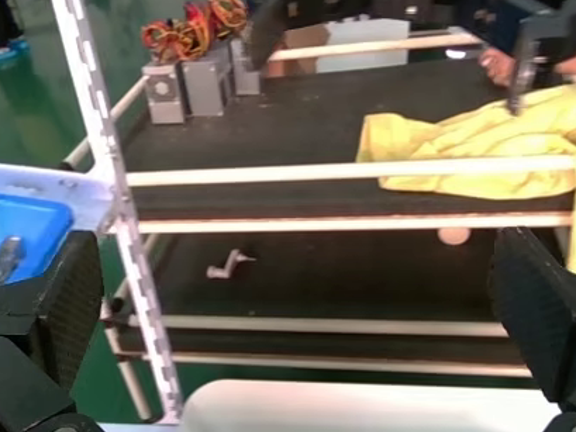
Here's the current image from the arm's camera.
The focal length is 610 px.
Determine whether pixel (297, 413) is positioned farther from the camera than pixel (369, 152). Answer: no
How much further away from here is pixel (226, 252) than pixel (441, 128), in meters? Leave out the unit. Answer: 0.37
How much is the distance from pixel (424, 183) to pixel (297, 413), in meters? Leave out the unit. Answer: 0.53
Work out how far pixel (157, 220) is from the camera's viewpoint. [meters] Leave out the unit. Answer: 1.20
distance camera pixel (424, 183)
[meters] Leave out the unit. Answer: 1.13
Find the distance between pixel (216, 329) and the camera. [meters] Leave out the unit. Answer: 1.43
